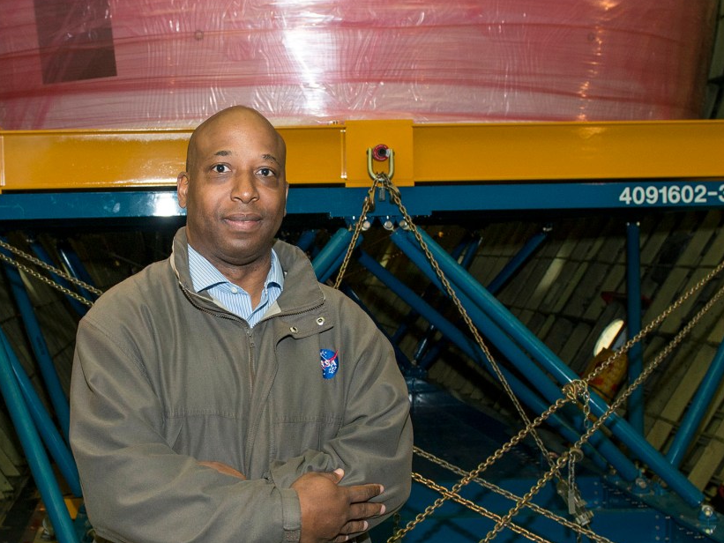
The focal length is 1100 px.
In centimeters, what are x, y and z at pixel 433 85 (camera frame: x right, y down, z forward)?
(30, -82, 499)

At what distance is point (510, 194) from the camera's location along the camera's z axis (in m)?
5.40

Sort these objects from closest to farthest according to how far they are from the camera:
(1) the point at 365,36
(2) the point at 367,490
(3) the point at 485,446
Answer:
(2) the point at 367,490 → (1) the point at 365,36 → (3) the point at 485,446

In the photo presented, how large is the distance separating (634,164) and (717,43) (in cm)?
645

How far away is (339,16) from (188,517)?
306 centimetres

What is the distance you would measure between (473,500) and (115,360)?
491 centimetres

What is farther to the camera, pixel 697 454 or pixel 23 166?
pixel 697 454

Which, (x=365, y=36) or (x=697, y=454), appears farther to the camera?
(x=697, y=454)

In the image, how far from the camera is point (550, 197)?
5421 mm

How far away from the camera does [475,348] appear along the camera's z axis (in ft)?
31.0

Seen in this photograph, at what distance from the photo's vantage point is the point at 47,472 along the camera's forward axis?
5157 mm

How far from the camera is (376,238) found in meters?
7.07

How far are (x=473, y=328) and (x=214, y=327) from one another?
2803 millimetres

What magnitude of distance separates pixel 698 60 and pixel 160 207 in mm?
2954

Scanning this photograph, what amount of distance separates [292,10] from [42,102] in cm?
128

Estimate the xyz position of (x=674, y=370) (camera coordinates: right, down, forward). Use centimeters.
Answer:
(263, 86, 975)

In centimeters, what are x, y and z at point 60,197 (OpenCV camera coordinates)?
(-141, -35, 500)

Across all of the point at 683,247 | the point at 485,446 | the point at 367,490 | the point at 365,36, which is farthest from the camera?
the point at 683,247

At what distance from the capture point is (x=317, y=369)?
2.55m

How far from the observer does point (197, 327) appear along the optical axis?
250cm

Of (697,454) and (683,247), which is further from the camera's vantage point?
(683,247)

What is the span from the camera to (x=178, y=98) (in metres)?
4.87

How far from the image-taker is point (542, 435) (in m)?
10.1
